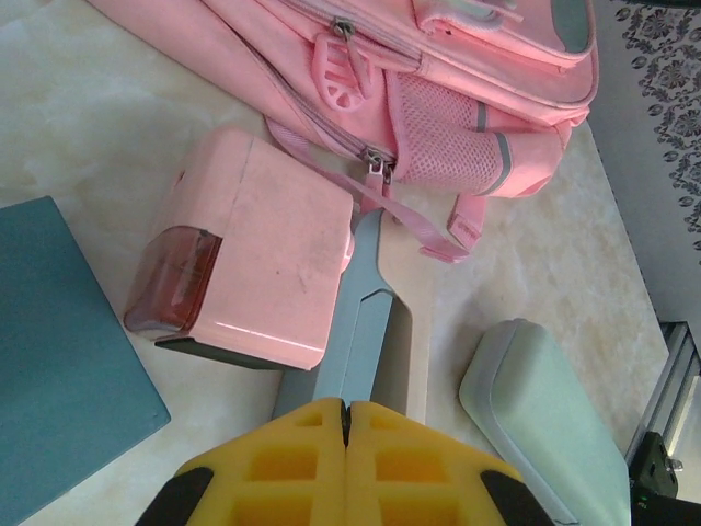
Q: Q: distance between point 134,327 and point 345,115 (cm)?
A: 15.0
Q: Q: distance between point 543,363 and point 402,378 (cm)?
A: 11.1
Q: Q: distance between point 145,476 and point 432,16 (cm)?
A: 27.1
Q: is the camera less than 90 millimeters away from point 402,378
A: No
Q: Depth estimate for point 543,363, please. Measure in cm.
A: 26.0
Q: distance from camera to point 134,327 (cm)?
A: 14.9
